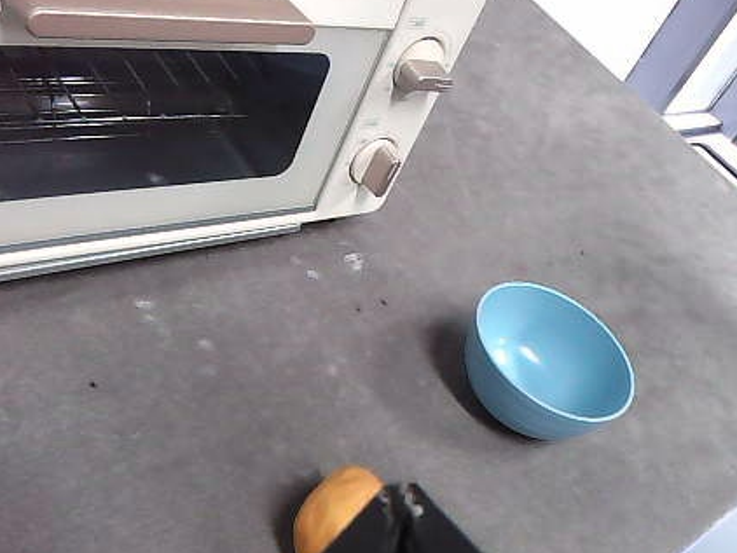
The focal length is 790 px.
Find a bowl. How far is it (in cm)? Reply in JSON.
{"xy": [547, 361], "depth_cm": 57.5}
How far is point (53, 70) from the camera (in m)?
0.35
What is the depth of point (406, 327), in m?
0.56
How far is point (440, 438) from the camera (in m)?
0.51
